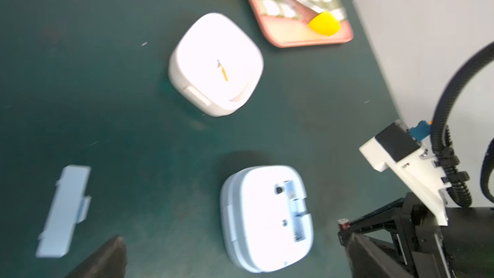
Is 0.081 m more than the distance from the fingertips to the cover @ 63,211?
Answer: no
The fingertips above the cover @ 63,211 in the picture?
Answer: no
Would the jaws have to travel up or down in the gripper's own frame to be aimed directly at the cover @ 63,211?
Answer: down
